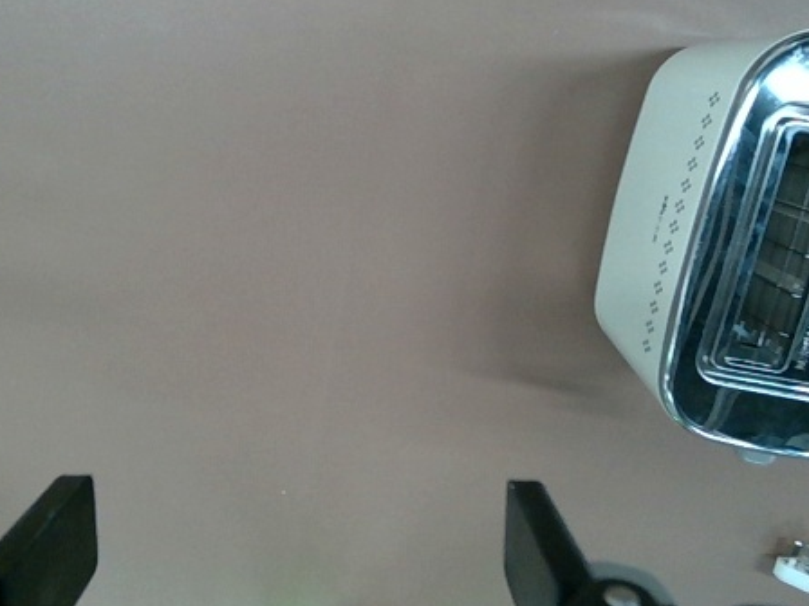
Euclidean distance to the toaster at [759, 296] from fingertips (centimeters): 37.5
